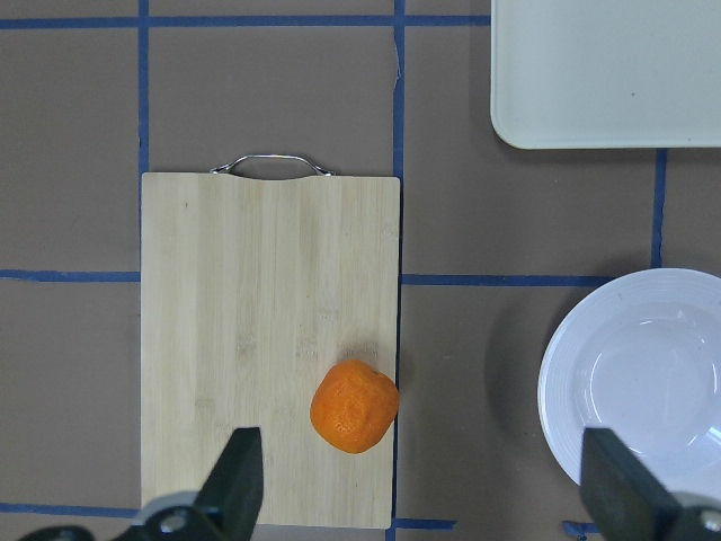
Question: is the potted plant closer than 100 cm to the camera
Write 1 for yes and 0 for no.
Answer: can't see any potted plant

